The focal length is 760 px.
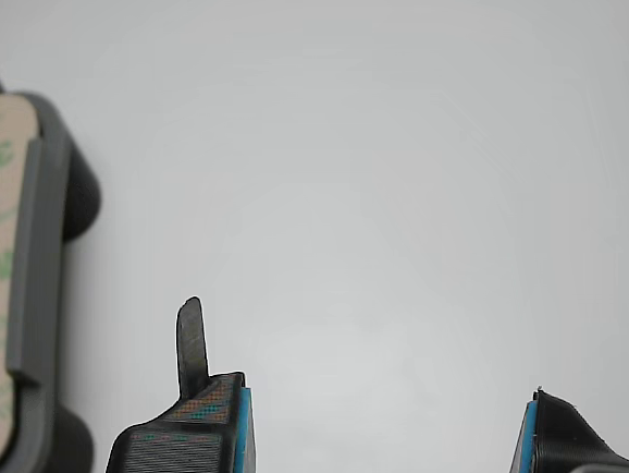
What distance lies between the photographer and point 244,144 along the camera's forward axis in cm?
32.8

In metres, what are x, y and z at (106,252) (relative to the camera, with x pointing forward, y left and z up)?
(0.316, 0.090, -0.007)

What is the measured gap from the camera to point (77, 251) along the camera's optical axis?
0.318 meters

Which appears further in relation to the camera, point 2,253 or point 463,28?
point 463,28

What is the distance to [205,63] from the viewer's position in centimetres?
35.2

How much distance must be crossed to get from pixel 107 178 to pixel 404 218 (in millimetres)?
134

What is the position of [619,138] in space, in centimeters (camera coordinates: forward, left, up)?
(31.5, -14.0, 4.5)

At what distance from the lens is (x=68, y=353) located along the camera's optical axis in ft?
0.980

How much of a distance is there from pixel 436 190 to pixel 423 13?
0.102 m

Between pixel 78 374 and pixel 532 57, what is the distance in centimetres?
25.3

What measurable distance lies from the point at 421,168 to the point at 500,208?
0.124 ft

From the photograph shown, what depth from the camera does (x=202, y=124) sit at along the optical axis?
335mm

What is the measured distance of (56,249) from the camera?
268 mm

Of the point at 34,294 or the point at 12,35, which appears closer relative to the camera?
the point at 34,294

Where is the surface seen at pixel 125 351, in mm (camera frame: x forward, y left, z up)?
(297, 77, -47)

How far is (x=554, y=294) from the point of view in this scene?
0.286 meters

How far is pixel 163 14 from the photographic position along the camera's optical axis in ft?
1.213

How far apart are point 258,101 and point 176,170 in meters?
0.049

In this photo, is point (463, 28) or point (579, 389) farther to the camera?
point (463, 28)

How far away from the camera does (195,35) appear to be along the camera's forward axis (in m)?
0.361

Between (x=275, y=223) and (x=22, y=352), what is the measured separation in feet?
0.400
